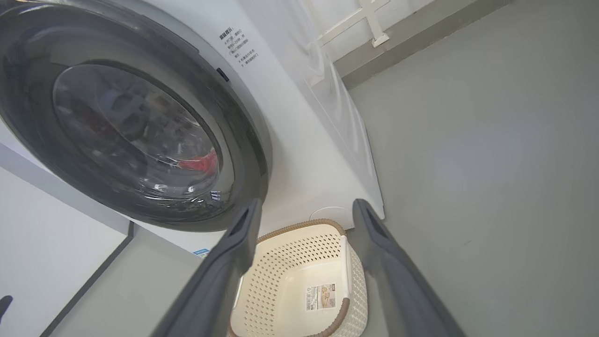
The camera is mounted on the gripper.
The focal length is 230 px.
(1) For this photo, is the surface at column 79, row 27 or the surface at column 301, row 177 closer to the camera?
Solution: The surface at column 79, row 27.
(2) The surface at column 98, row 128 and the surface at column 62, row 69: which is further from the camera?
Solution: That's the surface at column 98, row 128.
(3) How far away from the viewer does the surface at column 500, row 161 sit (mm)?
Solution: It's 462 mm away.
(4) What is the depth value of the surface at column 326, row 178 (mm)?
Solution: The camera is 433 mm from the surface at column 326, row 178.
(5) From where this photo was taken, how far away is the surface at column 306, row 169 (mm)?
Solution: About 421 mm from the camera.
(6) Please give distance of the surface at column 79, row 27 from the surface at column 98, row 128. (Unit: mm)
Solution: It's about 244 mm.
